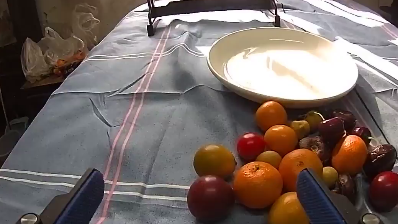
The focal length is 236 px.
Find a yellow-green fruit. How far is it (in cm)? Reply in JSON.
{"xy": [214, 161], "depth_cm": 21.9}
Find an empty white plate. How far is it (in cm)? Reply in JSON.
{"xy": [283, 66], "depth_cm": 39.1}
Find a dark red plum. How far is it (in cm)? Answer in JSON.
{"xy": [211, 198], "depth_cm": 18.3}
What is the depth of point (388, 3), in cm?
108.9
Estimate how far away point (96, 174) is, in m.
0.101
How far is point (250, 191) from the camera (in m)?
0.186
